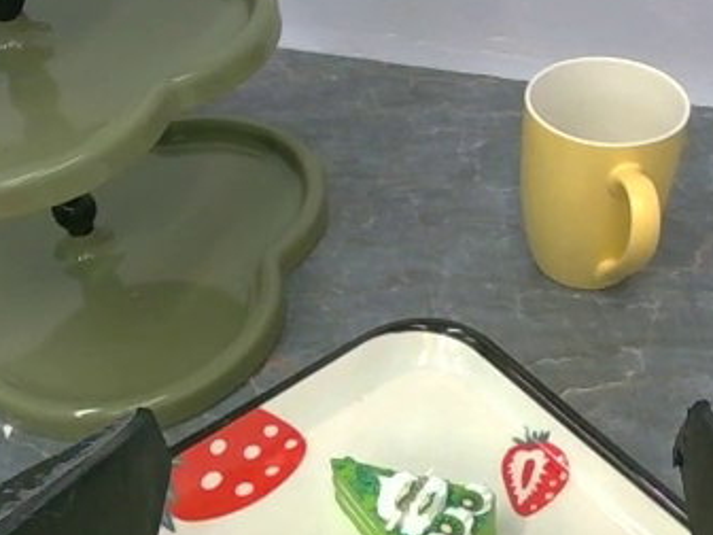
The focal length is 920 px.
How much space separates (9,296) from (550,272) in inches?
11.49

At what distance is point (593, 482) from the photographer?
0.394 metres

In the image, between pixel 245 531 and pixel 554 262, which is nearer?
pixel 245 531

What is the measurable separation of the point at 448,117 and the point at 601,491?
0.308 meters

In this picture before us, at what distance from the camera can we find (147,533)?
14.0 centimetres

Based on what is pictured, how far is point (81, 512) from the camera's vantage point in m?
0.115

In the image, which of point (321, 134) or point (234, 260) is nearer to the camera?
point (234, 260)

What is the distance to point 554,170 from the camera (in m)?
0.440

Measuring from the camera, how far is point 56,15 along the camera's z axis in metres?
0.461

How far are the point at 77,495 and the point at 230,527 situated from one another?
294mm

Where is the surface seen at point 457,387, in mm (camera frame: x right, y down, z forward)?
(49, 58, 439)

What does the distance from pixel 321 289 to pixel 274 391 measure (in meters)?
0.088

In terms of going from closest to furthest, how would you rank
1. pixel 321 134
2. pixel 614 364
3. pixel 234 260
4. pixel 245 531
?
pixel 245 531, pixel 614 364, pixel 234 260, pixel 321 134

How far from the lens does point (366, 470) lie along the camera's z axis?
373mm

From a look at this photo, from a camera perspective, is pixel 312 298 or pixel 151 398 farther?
pixel 312 298

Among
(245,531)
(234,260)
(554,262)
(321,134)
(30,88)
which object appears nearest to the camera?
(245,531)

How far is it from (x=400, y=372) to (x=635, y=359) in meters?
0.120

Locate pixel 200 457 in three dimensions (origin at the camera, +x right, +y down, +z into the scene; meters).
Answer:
(-0.069, 0.085, 0.412)

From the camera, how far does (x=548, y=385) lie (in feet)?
1.456

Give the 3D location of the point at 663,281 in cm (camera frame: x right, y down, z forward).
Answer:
(16.9, 0.8, 49.3)

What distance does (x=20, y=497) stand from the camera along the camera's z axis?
10.5 cm

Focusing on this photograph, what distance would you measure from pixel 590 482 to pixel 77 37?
0.312 m

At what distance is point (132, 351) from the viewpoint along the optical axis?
469mm
